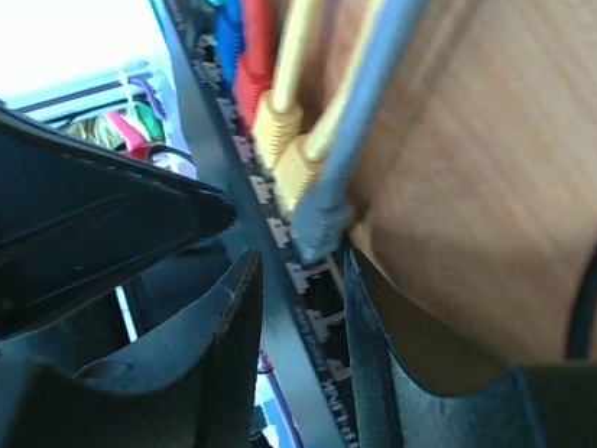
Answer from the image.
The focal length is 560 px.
[request] How far off is the surface at (130, 331) from whoever took this picture?
[reply] ~11.5 inches
[request] How far from the camera would you say the surface at (103, 257) is?
[reply] ~7.0 inches
[request] So how far away from us is the surface at (62, 351) in this picture?
[reply] ~10.7 inches
[request] Estimate depth: the surface at (16, 155).
[reply] ~6.3 inches
[request] between the surface at (120, 262) and the surface at (256, 18) which is further from camera
[reply] The surface at (120, 262)
[request] Estimate depth: the surface at (521, 156).
[reply] ~3.0 inches
[request] What distance is there between the surface at (120, 262) and the surface at (130, 331)?
[reply] ~4.9 inches
